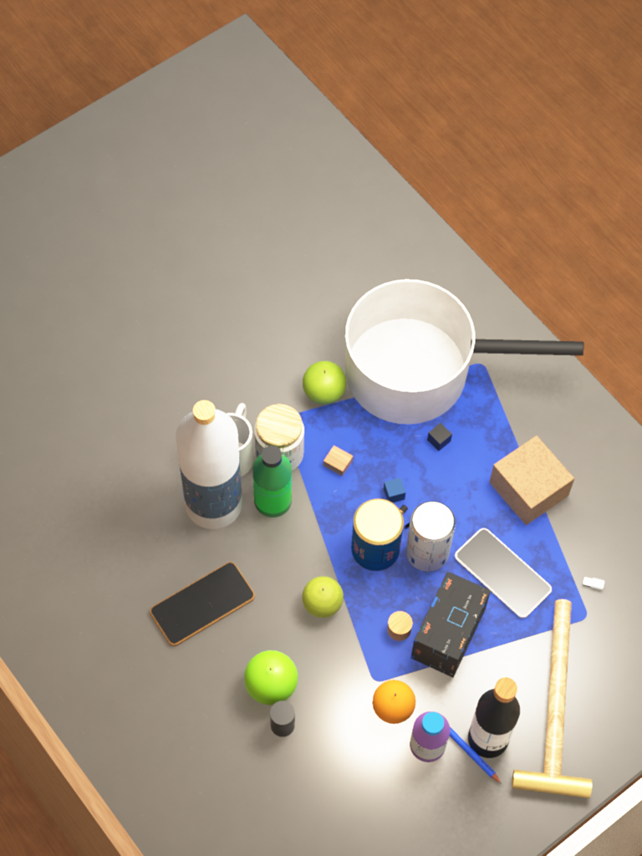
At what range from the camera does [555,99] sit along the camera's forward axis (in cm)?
376.0

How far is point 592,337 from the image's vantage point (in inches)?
137.18

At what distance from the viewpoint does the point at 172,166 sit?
288.1 centimetres

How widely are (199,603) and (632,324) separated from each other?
4.507 feet

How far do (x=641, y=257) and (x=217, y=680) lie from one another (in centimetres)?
156.5

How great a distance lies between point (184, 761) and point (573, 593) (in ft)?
2.074

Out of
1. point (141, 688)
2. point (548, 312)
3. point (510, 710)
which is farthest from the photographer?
point (548, 312)

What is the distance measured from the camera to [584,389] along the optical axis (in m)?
2.697

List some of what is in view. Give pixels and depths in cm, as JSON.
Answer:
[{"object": "pot", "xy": [420, 350], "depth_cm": 271.9}, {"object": "box", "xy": [450, 624], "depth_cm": 242.7}]

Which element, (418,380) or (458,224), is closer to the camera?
(418,380)

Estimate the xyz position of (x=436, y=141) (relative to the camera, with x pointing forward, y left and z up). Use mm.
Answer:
(3703, -255, 630)

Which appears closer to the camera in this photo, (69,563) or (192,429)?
(192,429)

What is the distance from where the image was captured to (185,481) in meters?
2.460

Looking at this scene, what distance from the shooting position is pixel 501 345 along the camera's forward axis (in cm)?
258.9

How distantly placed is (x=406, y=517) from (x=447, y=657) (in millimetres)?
266

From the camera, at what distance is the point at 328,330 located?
8.988 ft

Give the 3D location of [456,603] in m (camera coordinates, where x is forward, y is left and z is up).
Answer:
(2.441, -0.196, -0.255)

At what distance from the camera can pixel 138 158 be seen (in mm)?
2888
